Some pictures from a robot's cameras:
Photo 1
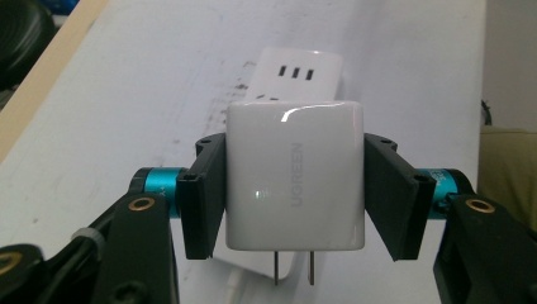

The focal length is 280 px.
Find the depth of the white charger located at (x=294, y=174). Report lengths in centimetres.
8.3
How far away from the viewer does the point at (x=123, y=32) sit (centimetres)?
38.5
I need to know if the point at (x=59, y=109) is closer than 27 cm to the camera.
no
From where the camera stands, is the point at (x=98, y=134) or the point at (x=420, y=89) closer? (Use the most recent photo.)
point at (x=420, y=89)
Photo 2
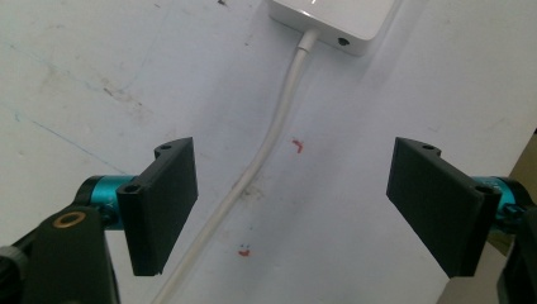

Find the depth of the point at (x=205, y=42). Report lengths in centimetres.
22.9
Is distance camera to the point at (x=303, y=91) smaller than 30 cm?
yes
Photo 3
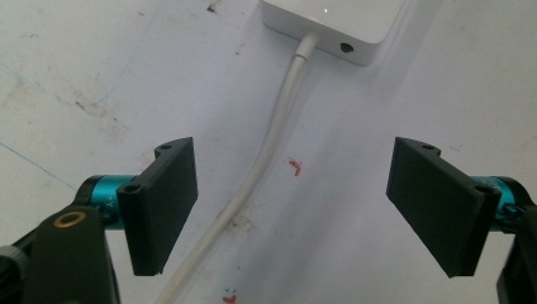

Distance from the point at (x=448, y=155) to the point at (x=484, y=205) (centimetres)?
12.1
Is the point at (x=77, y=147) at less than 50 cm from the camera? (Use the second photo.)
yes
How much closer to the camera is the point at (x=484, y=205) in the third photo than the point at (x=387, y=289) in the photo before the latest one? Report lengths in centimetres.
13.8
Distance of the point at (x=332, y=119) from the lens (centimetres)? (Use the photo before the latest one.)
21.4
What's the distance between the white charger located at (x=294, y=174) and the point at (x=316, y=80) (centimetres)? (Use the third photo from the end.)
20.2
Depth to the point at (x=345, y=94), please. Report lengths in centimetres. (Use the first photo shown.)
28.7
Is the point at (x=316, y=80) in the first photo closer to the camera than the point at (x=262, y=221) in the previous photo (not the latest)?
no
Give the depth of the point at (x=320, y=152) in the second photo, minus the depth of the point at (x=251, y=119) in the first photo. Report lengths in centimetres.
13.0
